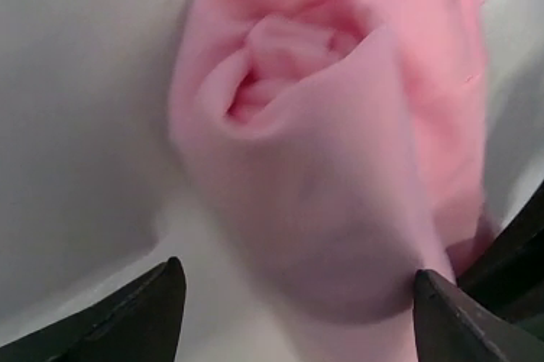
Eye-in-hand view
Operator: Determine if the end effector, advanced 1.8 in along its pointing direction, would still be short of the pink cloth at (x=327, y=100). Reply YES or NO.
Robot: NO
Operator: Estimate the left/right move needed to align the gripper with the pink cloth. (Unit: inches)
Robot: right: 0.3 in
